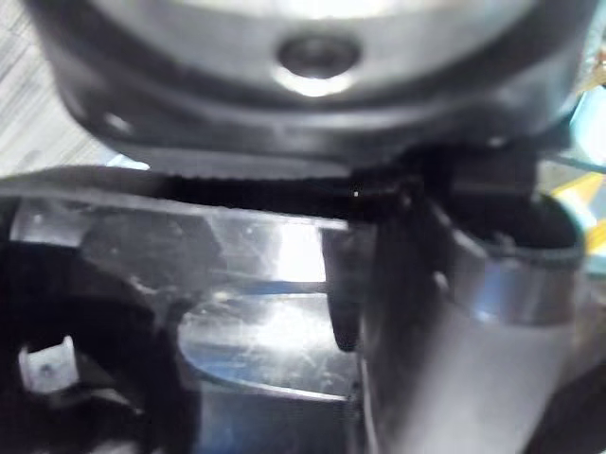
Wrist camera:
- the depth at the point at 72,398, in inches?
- Approx. 3.9in
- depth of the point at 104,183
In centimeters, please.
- Approx. 6.9cm
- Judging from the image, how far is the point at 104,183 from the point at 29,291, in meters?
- Approx. 0.048m
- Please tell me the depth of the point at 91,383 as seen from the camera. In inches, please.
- Approx. 4.0in
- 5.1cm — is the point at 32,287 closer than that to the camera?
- No
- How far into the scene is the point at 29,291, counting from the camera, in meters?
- Approx. 0.085m
